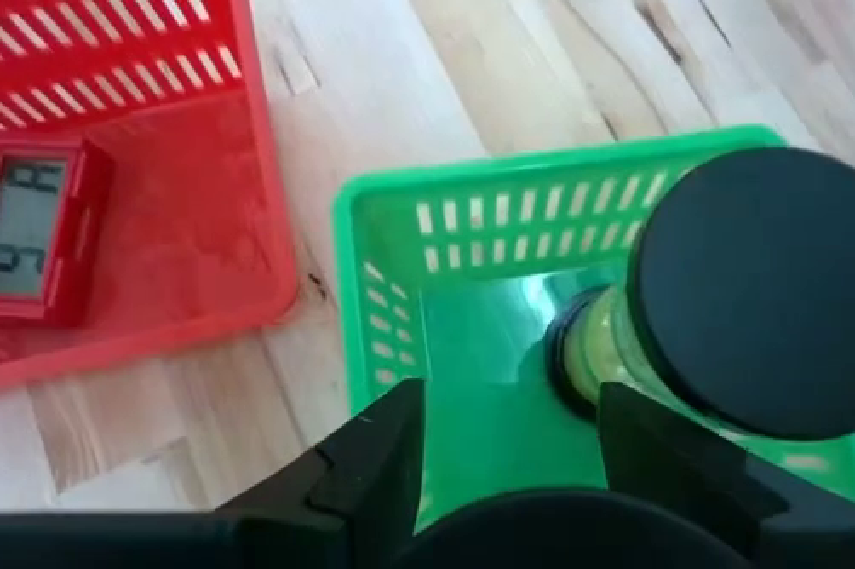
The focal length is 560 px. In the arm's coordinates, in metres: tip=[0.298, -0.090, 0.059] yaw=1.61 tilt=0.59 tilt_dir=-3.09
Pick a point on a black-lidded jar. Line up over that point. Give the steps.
Black-lidded jar: at (784, 292)
Spot straight below the gripper: (497, 419)
Error right in the image: about 0.036 m
Error up in the image: about 0.014 m
Image right, in the arm's axes = (cos(yaw), sin(yaw)) = (cos(1.61), sin(1.61)) = (-0.039, 0.999)
Image up, in the arm's axes = (-sin(yaw), cos(yaw)) = (-0.999, -0.039)
Move = error right * image right + error up * image up = 0.036 * (-0.039, 0.999) + 0.014 * (-0.999, -0.039) = (-0.015, 0.035) m
New position = tip + move = (0.298, -0.090) + (-0.015, 0.035) = (0.283, -0.055) m
Distance to move = sqrt((-0.015)^2 + 0.035^2) = 0.038 m
Lined up before the move (within 0.02 m)? 0.038 >= 0.02, so no
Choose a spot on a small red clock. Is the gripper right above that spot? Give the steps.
Small red clock: at (17, 230)
Spot straight below the gripper: (497, 419)
Error right in the image: about -0.157 m
Error up in the image: about 0.059 m
Image right, in the arm's axes = (cos(yaw), sin(yaw)) = (cos(1.61), sin(1.61)) = (-0.039, 0.999)
Image up, in the arm's axes = (-sin(yaw), cos(yaw)) = (-0.999, -0.039)
Move = error right * image right + error up * image up = -0.157 * (-0.039, 0.999) + 0.059 * (-0.999, -0.039) = (-0.053, -0.159) m
New position = tip + move = (0.298, -0.090) + (-0.053, -0.159) = (0.245, -0.249) m
Distance to move = sqrt((-0.053)^2 + (-0.159)^2) = 0.168 m
Lined up (within 0.02 m)? 0.168 >= 0.02, so no
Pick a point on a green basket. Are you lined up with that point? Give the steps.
Green basket: at (477, 341)
Spot straight below the gripper: (497, 419)
Error right in the image: about -0.006 m
Error up in the image: about 0.025 m
Image right, in the arm's axes = (cos(yaw), sin(yaw)) = (cos(1.61), sin(1.61)) = (-0.039, 0.999)
Image up, in the arm's axes = (-sin(yaw), cos(yaw)) = (-0.999, -0.039)
Move = error right * image right + error up * image up = -0.006 * (-0.039, 0.999) + 0.025 * (-0.999, -0.039) = (-0.025, -0.007) m
New position = tip + move = (0.298, -0.090) + (-0.025, -0.007) = (0.273, -0.097) m
Distance to move = sqrt((-0.025)^2 + (-0.007)^2) = 0.026 m
Lined up (within 0.02 m)? 0.026 >= 0.02, so no
